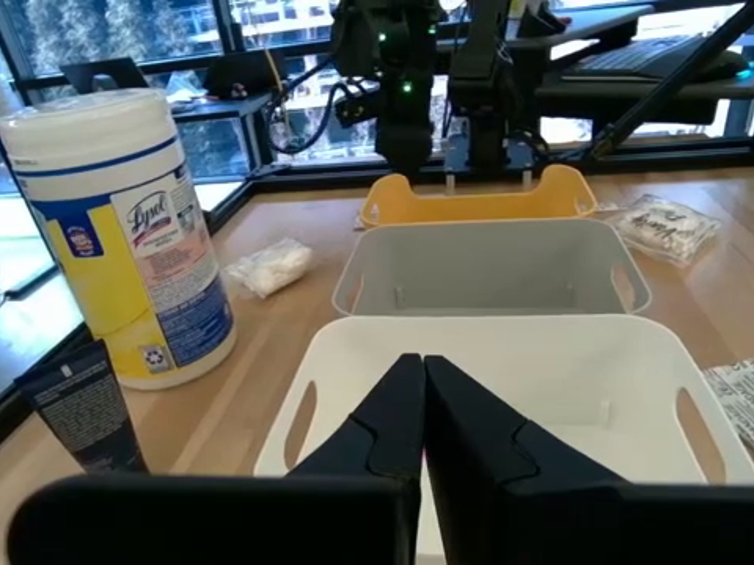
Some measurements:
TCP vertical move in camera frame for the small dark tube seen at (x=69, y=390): down
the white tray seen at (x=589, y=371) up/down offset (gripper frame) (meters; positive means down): 0.09
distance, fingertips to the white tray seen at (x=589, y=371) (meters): 0.21
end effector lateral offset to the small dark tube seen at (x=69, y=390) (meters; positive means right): -0.18
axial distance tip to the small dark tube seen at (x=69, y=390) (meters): 0.14
